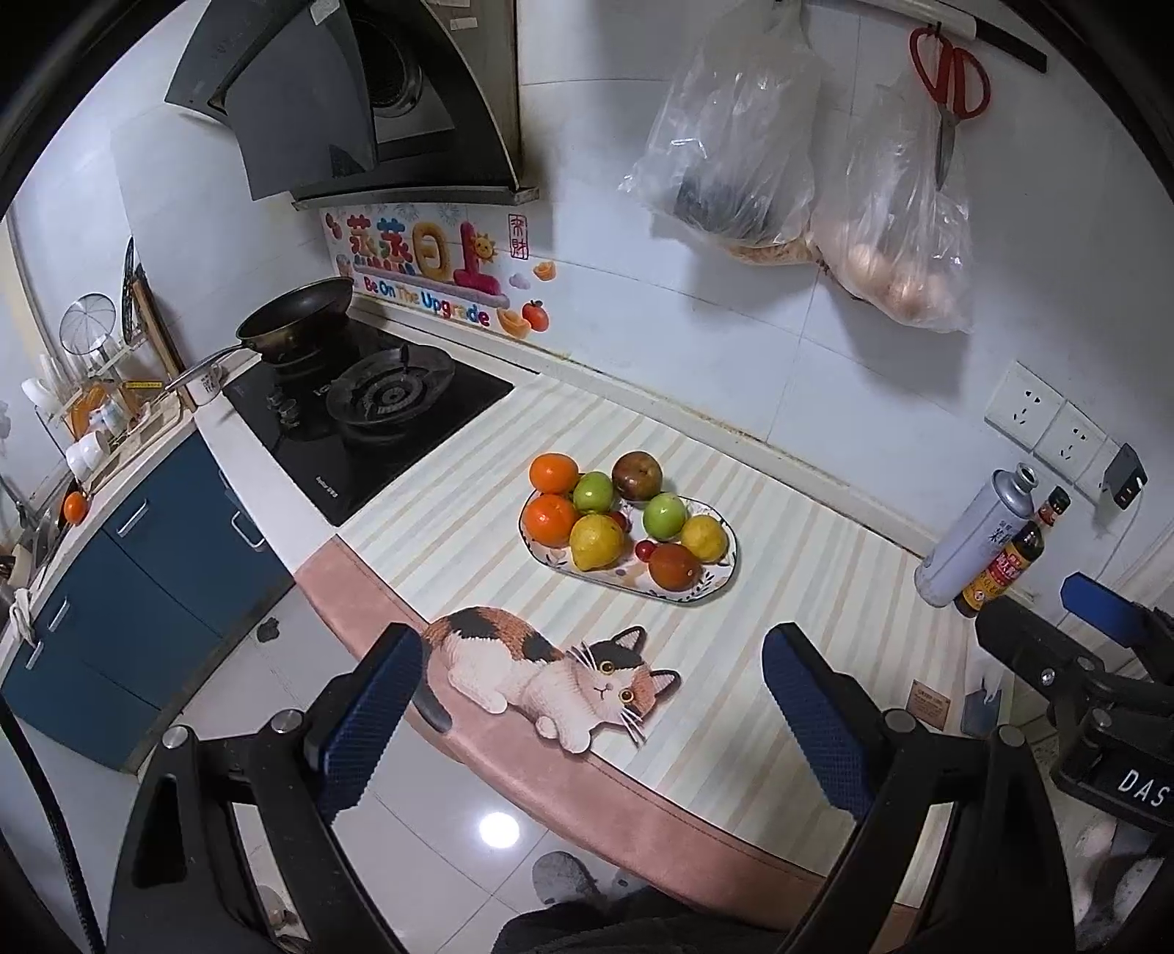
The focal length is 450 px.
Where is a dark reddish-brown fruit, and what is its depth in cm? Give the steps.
Location: (636, 475)
Endpoints: (629, 452), (645, 501)
Size in the image = √((645 − 629)² + (501 − 452)²) = 52 px
Actual size ≈ 6.4 cm
Depth = focal length × actual size ÷ size in the image = 450 × 6.4 ÷ 52 = 55.4 cm
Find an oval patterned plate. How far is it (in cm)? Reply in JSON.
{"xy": [715, 579], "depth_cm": 51.5}
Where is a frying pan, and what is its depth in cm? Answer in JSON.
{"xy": [296, 323], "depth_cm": 73.4}
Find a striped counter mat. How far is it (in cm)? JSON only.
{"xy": [829, 587], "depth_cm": 52.5}
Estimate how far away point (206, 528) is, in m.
0.920
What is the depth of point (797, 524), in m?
0.591
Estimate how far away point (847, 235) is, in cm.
30.7
